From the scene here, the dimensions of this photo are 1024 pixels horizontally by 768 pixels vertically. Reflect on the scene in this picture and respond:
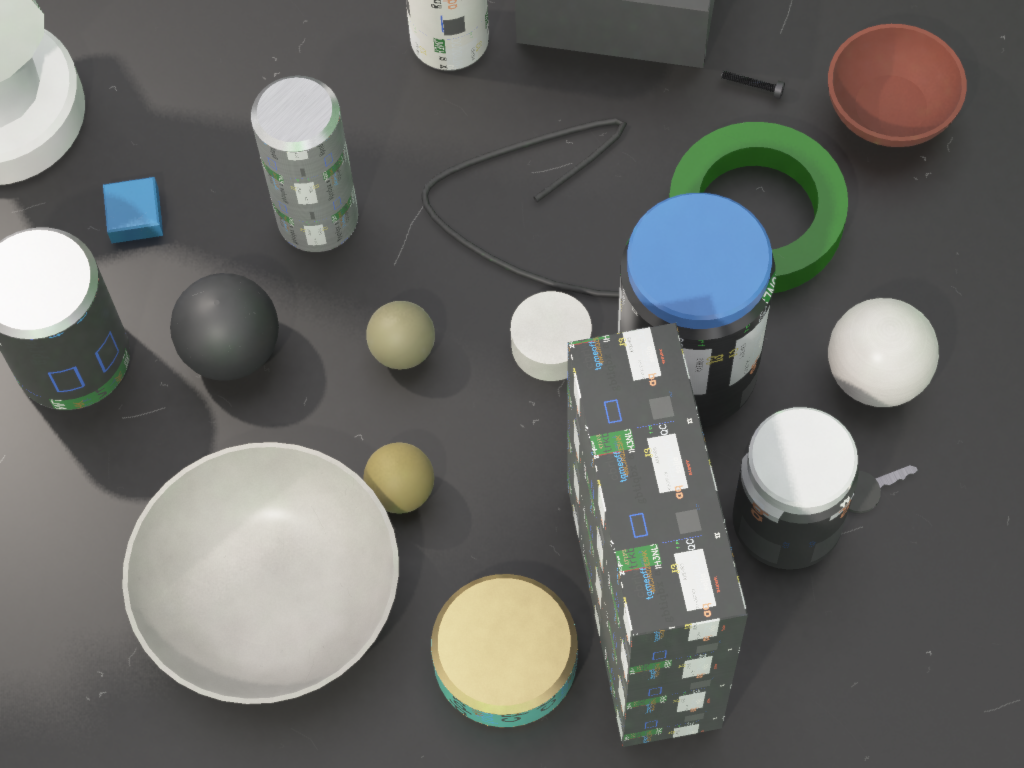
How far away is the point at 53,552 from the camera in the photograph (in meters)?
1.32

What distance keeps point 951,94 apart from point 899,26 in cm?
5.6

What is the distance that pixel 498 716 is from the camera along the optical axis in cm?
124.6

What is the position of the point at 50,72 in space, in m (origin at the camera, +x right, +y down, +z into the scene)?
(-0.303, -0.204, 1.426)

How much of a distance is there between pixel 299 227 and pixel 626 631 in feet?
1.31

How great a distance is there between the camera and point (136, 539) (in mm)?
1279

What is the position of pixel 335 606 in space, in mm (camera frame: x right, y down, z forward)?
(-106, 133, 1299)

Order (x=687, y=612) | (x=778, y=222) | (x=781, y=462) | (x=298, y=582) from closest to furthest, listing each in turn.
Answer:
(x=687, y=612), (x=781, y=462), (x=298, y=582), (x=778, y=222)

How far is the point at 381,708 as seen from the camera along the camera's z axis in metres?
1.28

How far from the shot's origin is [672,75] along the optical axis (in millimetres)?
1455

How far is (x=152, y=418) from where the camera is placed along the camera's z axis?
1.36m

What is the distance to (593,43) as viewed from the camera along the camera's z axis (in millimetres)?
1452

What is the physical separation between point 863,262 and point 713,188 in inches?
4.29

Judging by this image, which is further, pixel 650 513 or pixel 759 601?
pixel 759 601

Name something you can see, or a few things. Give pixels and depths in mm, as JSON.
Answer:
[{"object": "key", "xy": [873, 488], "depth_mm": 1324}, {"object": "can", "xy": [58, 320], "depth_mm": 1266}]

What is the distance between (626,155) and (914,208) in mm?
190

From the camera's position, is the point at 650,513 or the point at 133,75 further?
the point at 133,75

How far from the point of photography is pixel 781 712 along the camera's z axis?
4.168 feet
